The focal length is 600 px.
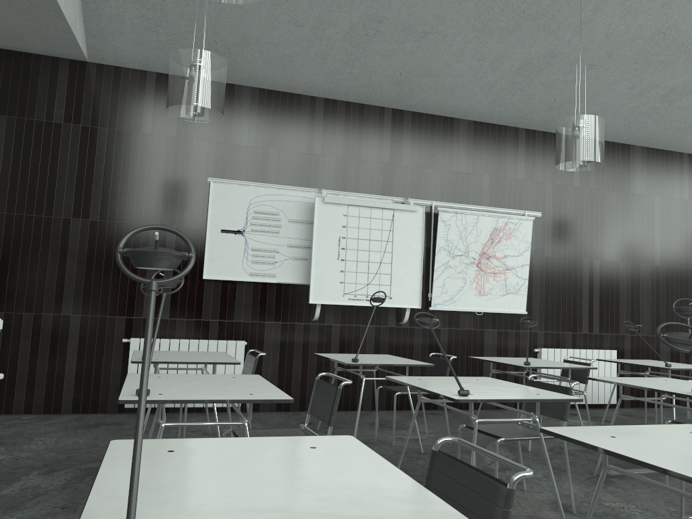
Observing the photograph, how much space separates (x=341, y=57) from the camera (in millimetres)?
5790

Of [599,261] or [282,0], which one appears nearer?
[282,0]

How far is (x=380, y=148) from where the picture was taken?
21.3 feet

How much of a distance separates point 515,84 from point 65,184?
4559 millimetres

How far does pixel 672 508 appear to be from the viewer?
3.41 metres

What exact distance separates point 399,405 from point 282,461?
16.3 ft

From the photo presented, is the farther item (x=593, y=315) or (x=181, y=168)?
(x=593, y=315)

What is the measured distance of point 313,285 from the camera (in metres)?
5.87

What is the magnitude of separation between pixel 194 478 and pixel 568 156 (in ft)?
13.4

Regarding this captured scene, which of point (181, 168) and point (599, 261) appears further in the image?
point (599, 261)

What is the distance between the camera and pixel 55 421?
198 inches

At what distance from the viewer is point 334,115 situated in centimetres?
637

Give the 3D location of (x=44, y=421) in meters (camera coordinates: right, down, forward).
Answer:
(-2.52, 1.36, 5.03)

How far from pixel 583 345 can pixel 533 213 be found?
166cm

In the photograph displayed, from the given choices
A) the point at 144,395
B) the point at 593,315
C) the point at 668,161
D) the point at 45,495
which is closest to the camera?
the point at 144,395

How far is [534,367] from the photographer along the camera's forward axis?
473 cm

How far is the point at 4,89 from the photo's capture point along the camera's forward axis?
541cm

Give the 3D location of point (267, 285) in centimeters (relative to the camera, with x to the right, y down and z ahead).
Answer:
(-78, 26, 596)

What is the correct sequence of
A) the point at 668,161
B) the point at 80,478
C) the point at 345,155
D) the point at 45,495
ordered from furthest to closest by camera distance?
the point at 668,161, the point at 345,155, the point at 80,478, the point at 45,495

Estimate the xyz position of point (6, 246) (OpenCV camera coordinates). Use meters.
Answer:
(-2.99, -0.12, 5.28)

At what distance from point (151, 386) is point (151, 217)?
3255 millimetres

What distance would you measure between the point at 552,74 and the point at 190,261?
19.2ft

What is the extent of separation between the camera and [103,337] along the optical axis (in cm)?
547
